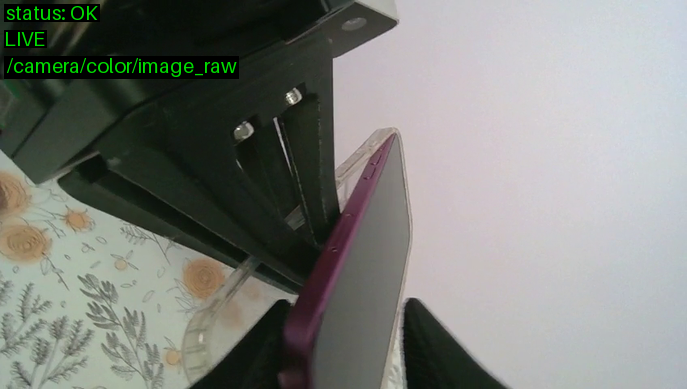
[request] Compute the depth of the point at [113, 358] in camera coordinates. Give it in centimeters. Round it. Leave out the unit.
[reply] 26
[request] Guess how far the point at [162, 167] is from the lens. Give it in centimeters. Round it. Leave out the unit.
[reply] 7
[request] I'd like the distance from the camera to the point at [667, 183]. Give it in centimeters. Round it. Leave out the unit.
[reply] 38
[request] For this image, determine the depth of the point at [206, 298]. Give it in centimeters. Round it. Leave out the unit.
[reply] 34
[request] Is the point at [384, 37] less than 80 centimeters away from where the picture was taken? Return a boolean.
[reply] true
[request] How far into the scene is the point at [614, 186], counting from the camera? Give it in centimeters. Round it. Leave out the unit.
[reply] 40
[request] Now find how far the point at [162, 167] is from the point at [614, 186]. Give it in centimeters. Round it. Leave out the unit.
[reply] 48
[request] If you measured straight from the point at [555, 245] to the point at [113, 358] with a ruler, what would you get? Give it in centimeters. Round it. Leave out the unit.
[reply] 48
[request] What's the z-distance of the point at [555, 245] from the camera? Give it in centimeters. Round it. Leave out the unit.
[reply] 43
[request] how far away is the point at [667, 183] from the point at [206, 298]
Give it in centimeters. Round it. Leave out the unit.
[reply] 50
